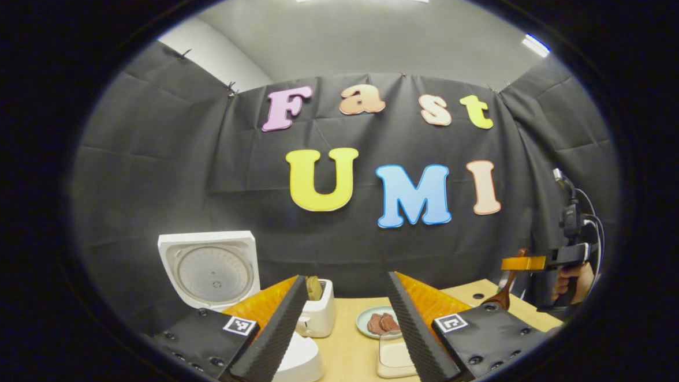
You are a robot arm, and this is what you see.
Operator: Okay, the white toaster versus pixel 428,120: which one's closer to the camera?
Robot: The white toaster is the nearer one.
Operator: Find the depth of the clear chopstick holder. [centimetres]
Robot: I don't see any clear chopstick holder in this image.
